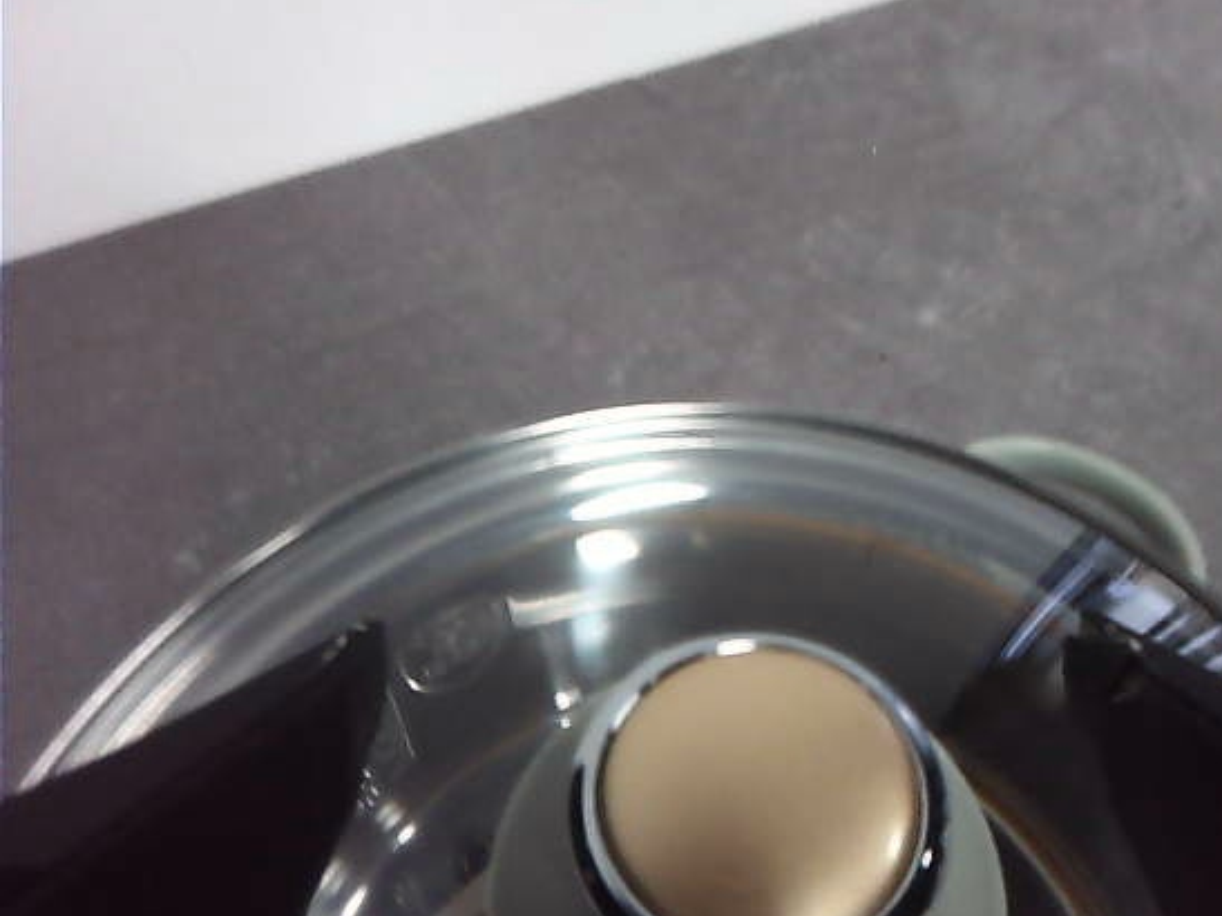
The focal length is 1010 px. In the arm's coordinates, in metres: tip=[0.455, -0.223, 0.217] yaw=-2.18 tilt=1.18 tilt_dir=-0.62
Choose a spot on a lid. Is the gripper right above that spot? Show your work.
Lid: at (543, 555)
Where the gripper would land: (730, 691)
Offset right in the picture ~ -0.042 m
Offset up in the picture ~ 0.074 m
Picture right, in the arm's axes = (cos(yaw), sin(yaw)) = (cos(-2.18), sin(-2.18)) = (-0.572, -0.820)
Picture up, in the arm's axes = (-sin(yaw), cos(yaw)) = (0.820, -0.572)
Move = offset right * picture right + offset up * picture up = -0.042 * (-0.572, -0.820) + 0.074 * (0.820, -0.572) = (0.085, -0.008) m
New position = tip + move = (0.455, -0.223) + (0.085, -0.008) = (0.540, -0.231) m
Distance to move = sqrt(0.085**2 + (-0.008)**2) = 0.085 m
Lined up (within 0.02 m)? 0.085 >= 0.02, so no
